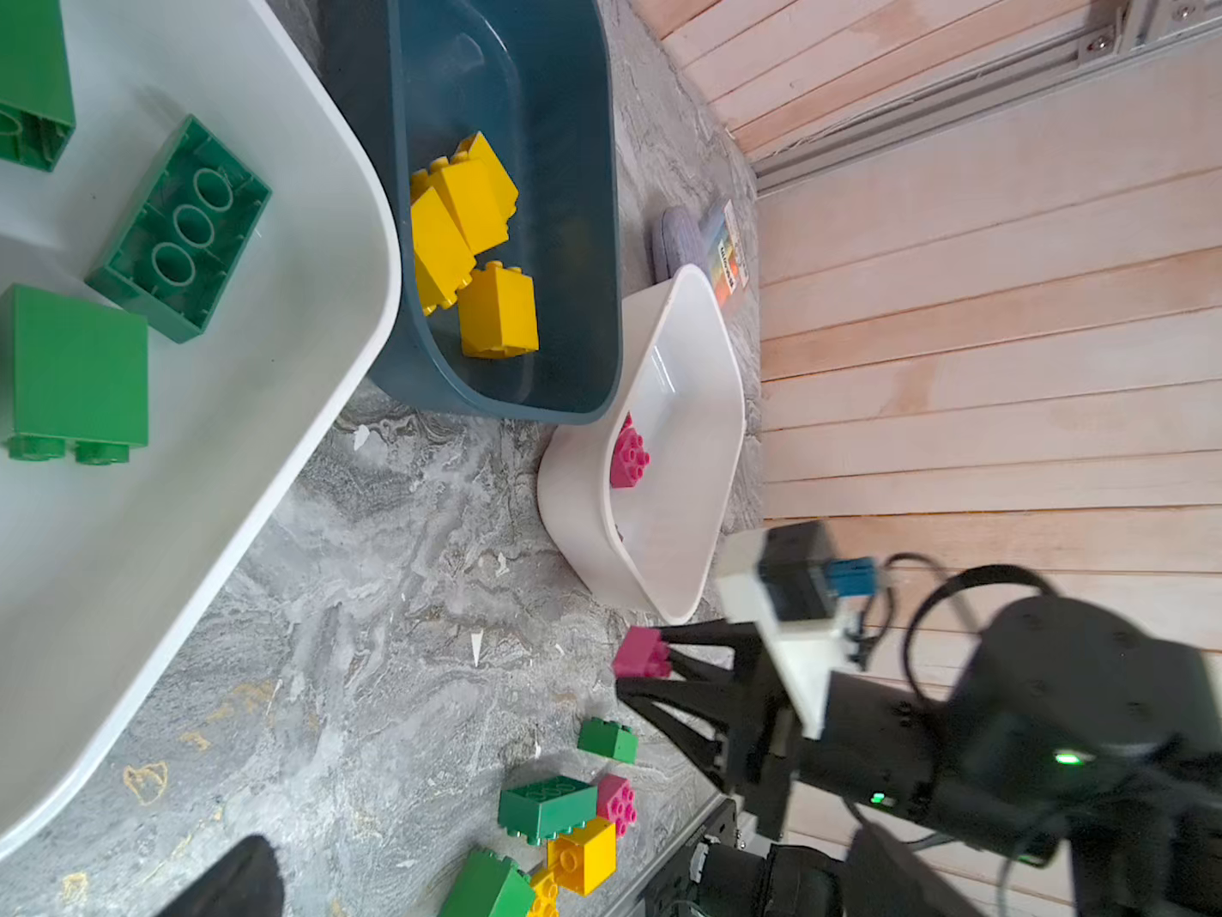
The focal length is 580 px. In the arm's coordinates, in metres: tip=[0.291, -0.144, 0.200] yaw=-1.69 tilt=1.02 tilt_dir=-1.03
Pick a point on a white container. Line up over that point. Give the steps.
White container: pixel (637, 527)
Going straight down, the gripper lands at: (139, 713)
Offset right in the image ≈ 0.351 m
Offset up in the image ≈ 0.086 m
Image right, in the arm's axes = (cos(yaw), sin(yaw)) = (cos(-1.69), sin(-1.69)) = (-0.119, -0.993)
Image up, in the arm's axes = (-sin(yaw), cos(yaw)) = (0.993, -0.119)
Move = offset right × image right + offset up × image up = 0.351 × (-0.119, -0.993) + 0.086 × (0.993, -0.119) = (0.044, -0.359) m
Goal = tip + move = (0.291, -0.144) + (0.044, -0.359) = (0.335, -0.503) m
Length of the move = √(0.044² + (-0.359)²) = 0.362 m
Lined up before moving (within 0.02 m)? 0.362 ≥ 0.02, so no
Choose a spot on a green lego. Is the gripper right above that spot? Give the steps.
Green lego: pixel (64, 349)
Going straight down, the gripper lands at: (139, 713)
Offset right in the image ≈ -0.036 m
Offset up in the image ≈ 0.106 m
Image right, in the arm's axes = (cos(yaw), sin(yaw)) = (cos(-1.69), sin(-1.69)) = (-0.119, -0.993)
Image up, in the arm's axes = (-sin(yaw), cos(yaw)) = (0.993, -0.119)
Move = offset right × image right + offset up × image up = -0.036 × (-0.119, -0.993) + 0.106 × (0.993, -0.119) = (0.110, 0.023) m
Goal = tip + move = (0.291, -0.144) + (0.110, 0.023) = (0.401, -0.121) m
Length of the move = √(0.110² + 0.023²) = 0.112 m
Lined up (within 0.02 m)? 0.112 ≥ 0.02, so no
